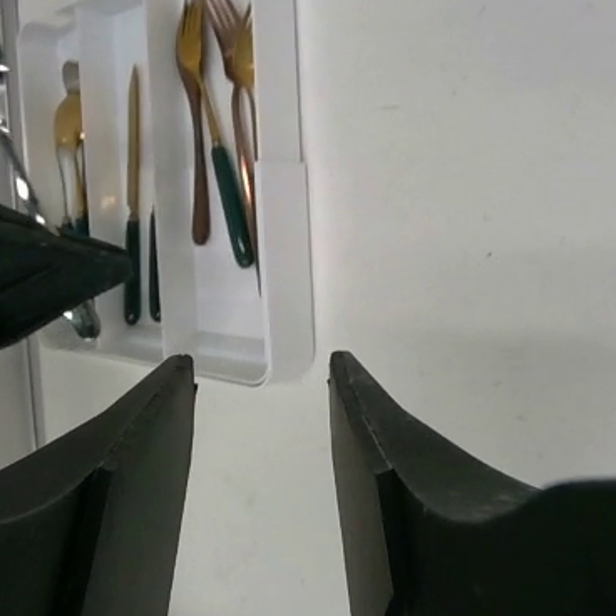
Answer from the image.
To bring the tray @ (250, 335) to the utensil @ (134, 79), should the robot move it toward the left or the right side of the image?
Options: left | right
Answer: left
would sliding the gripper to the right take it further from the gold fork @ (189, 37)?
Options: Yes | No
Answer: Yes
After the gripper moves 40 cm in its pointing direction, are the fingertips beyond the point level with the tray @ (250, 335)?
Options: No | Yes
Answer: Yes
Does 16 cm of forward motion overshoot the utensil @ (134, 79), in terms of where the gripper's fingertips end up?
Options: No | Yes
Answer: No
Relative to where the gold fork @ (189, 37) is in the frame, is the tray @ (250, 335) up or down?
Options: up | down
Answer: down
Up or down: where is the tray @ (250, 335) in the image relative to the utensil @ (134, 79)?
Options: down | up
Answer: down
